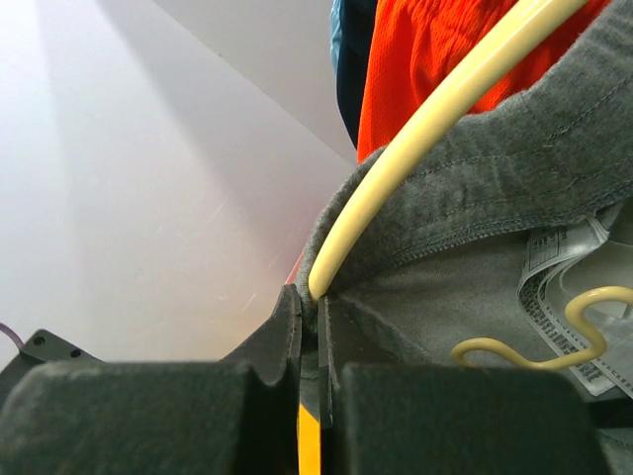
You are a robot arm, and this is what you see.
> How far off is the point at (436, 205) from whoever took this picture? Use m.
0.158
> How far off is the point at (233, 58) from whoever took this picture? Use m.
0.915
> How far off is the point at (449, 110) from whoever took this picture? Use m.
0.083
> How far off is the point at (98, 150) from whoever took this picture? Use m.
0.803
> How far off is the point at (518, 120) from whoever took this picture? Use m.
0.142
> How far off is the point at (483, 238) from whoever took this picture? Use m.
0.174
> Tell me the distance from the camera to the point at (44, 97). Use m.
0.756
